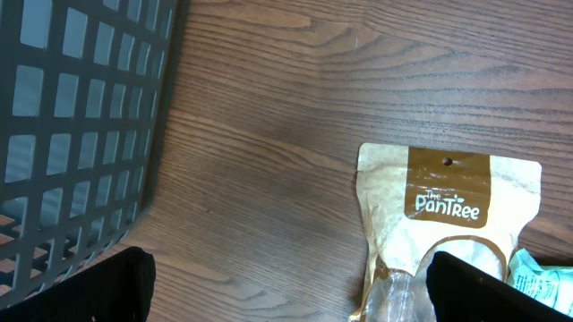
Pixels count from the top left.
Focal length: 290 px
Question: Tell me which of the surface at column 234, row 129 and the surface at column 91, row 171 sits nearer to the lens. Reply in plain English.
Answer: Pretty sure it's the surface at column 91, row 171.

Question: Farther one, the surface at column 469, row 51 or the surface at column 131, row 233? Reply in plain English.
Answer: The surface at column 131, row 233, it's more distant.

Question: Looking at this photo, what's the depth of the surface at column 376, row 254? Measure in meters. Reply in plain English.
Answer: About 0.259 m from the camera.

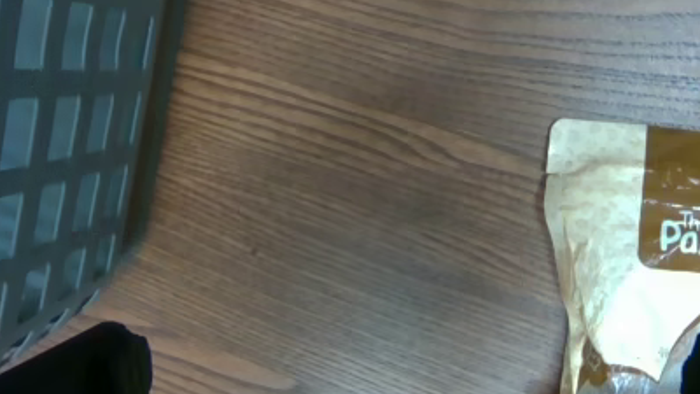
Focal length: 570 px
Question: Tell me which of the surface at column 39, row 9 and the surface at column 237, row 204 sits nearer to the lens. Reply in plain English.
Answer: Pretty sure it's the surface at column 39, row 9.

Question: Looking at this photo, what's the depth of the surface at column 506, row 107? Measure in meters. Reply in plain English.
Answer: About 0.275 m from the camera.

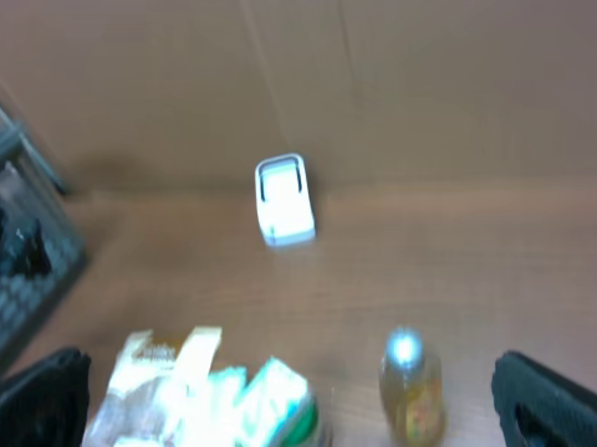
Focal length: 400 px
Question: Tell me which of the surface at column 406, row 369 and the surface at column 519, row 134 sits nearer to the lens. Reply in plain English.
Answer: Pretty sure it's the surface at column 406, row 369.

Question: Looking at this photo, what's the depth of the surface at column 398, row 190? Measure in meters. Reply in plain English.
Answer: About 0.711 m from the camera.

